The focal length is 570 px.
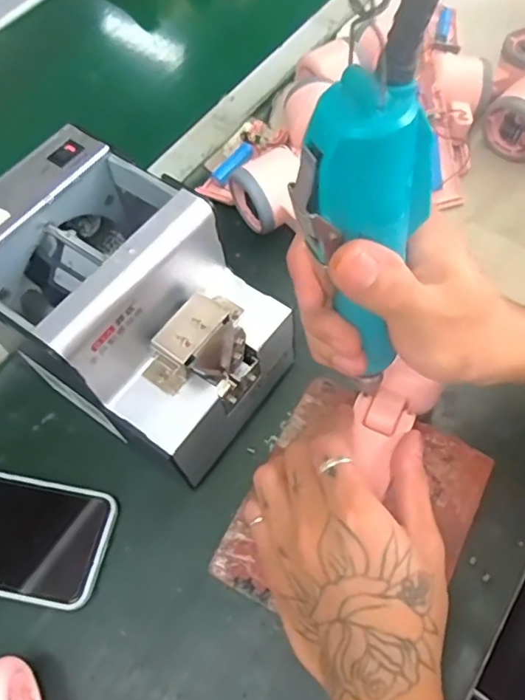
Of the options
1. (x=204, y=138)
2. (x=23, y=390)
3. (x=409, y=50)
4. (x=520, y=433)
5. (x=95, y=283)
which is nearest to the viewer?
(x=409, y=50)

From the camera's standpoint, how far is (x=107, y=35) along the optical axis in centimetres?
75.8

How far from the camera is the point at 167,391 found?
0.354m

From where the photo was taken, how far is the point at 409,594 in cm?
27.8

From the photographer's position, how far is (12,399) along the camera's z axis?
44.6 centimetres

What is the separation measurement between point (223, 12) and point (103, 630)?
28.30 inches

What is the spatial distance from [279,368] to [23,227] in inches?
7.21

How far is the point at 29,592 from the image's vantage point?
378mm

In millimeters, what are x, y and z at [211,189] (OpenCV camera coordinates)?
(-45, -145, 519)

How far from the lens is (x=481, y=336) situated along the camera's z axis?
258mm

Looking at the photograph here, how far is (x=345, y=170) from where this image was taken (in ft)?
0.624

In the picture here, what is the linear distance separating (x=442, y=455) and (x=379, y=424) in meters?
0.048

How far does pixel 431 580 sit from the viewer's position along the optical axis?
0.946 ft

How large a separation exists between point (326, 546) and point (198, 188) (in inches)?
13.80

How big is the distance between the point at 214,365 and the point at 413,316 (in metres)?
0.162

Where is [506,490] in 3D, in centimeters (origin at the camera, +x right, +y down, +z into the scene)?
(16.8, 9.6, 38.3)

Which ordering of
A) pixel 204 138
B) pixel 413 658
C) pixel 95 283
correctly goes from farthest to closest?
pixel 204 138, pixel 95 283, pixel 413 658

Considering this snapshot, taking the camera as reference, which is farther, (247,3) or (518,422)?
(247,3)

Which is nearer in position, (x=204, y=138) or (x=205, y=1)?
(x=204, y=138)

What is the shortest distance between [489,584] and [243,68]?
71.4 cm

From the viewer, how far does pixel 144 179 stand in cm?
35.7

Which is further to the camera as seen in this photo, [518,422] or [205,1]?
[205,1]

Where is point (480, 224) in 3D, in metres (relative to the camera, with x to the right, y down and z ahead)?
(0.192, -0.110, 0.487)
